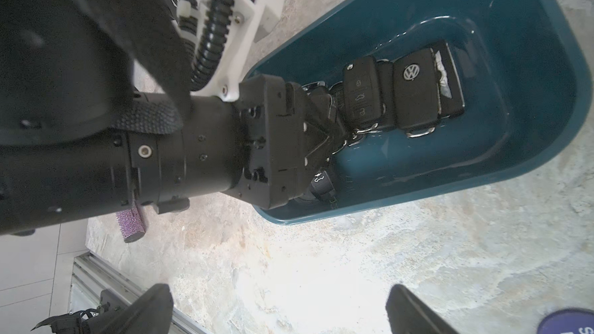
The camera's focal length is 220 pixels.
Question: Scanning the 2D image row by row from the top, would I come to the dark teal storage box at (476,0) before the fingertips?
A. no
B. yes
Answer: B.

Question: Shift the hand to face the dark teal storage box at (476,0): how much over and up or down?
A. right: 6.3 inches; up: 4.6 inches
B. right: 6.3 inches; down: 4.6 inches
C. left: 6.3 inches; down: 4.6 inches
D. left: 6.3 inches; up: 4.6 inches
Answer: A.

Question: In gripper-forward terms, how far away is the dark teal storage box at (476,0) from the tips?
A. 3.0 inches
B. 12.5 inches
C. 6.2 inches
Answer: C.

